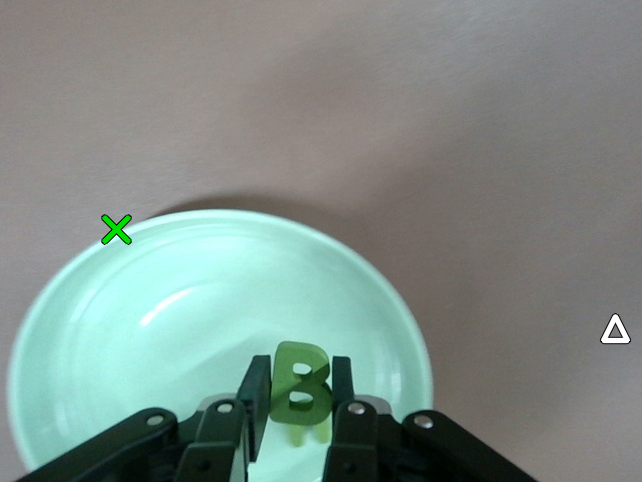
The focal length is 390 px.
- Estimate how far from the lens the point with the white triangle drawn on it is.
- 224 millimeters
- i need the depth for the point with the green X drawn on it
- 192 millimeters
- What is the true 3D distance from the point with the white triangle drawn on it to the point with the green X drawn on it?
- 280 millimeters
